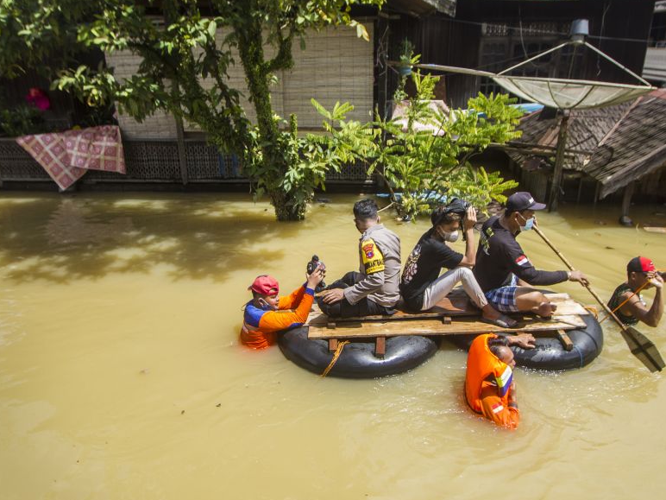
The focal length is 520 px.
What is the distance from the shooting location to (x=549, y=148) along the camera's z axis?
382 inches

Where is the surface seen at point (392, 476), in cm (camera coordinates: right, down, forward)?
(46, 172, 397)

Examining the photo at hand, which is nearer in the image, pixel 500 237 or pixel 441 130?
pixel 500 237

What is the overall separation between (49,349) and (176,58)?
4.32m

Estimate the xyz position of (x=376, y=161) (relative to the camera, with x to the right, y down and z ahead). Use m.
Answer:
(0.73, -1.46, 8.49)

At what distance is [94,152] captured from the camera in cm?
1066

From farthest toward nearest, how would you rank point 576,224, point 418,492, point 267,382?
point 576,224 > point 267,382 > point 418,492

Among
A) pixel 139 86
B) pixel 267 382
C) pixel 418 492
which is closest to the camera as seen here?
pixel 418 492

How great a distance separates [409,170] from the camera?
802cm

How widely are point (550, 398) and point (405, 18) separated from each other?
24.9 ft

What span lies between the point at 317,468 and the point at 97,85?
5729 millimetres

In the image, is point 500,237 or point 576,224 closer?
point 500,237

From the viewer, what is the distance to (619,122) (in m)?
10.1

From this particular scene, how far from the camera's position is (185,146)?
10.8m

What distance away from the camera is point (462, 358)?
5.31 m

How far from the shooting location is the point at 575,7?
41.1 feet

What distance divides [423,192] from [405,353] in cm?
381

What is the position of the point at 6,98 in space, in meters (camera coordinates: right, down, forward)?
(-6.85, -3.20, 11.33)

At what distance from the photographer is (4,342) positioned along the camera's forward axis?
19.0ft

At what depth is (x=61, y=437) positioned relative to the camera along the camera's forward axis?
4.43 m

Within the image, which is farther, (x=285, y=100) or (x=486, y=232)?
(x=285, y=100)

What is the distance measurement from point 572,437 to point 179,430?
3.29m

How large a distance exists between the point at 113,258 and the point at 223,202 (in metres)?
2.99
